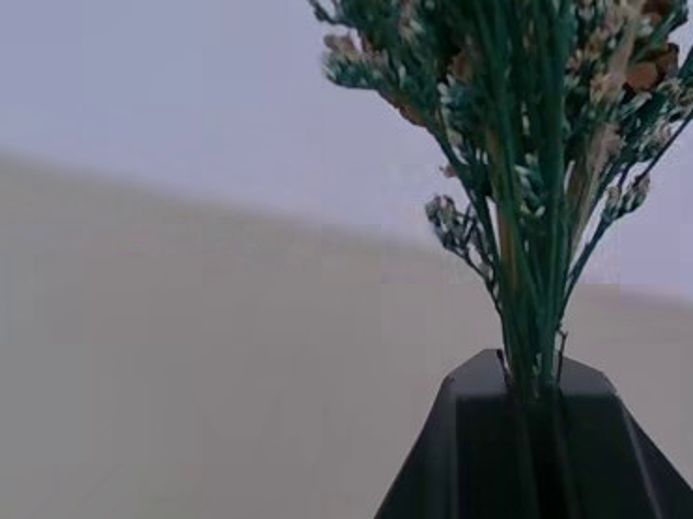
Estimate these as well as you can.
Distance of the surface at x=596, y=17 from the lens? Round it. Somewhere near 0.08m.
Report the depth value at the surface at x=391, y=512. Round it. Estimated at 0.07m.
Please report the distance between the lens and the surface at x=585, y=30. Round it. Roughly 0.08m.
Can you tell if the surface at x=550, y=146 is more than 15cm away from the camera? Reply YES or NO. NO
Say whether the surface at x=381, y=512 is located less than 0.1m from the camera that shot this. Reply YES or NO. YES
